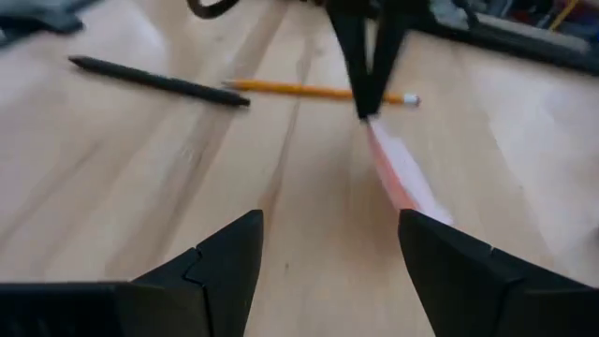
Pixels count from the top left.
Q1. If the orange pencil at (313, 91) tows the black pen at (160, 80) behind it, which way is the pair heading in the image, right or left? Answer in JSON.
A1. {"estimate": "right"}

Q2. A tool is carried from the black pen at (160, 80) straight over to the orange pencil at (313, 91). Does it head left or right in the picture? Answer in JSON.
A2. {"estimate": "right"}

